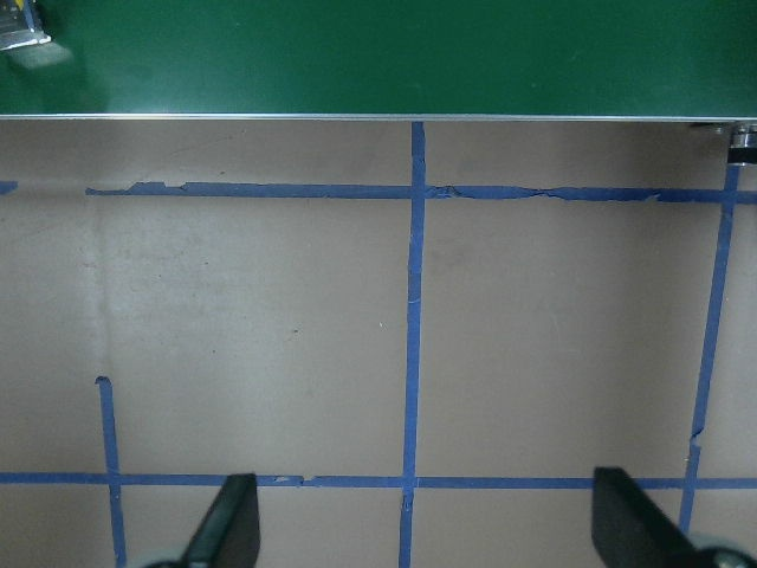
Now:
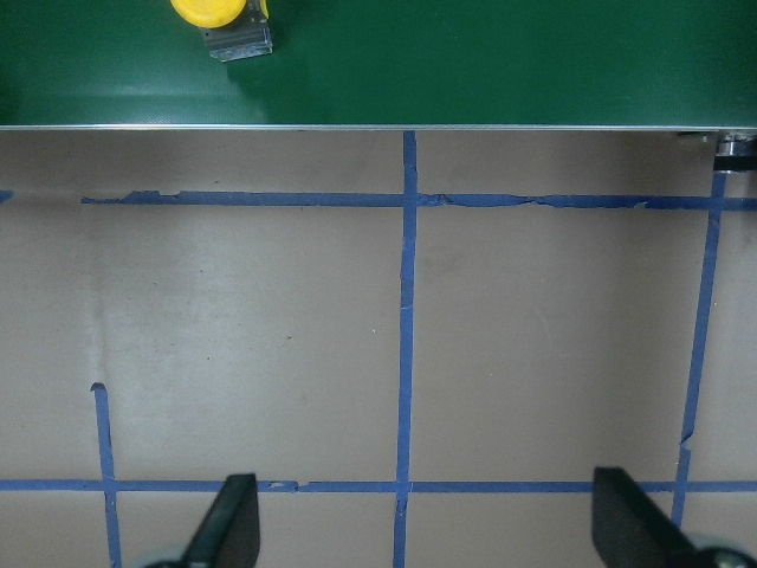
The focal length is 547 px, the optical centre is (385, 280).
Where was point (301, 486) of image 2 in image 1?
[306, 481]
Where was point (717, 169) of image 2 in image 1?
[731, 162]
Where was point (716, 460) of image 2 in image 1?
[726, 457]
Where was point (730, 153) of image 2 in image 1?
[744, 144]
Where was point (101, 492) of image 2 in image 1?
[105, 486]
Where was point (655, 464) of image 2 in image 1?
[664, 460]
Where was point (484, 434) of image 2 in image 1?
[491, 430]
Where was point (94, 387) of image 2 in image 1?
[98, 380]
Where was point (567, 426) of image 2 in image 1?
[575, 422]
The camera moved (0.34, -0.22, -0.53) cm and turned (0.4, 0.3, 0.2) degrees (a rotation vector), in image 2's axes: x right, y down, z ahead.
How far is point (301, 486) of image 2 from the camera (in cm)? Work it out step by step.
Same point in image 1: (306, 481)
Lens distortion: small
With the camera's turn undone = (306, 481) rotated by (-0.4, -0.3, -0.2) degrees = (304, 486)
Parallax in x = 304 − 301 = 3 px, too small to triangulate
Depth ≈ 45.9 cm
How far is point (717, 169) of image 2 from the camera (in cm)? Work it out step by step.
Same point in image 1: (731, 162)
Lens distortion: small
With the camera's turn undone = (731, 162) rotated by (-0.4, -0.3, -0.2) degrees = (726, 165)
Parallax in x = 726 − 717 = 9 px, too small to triangulate
Depth ≈ 38.4 cm
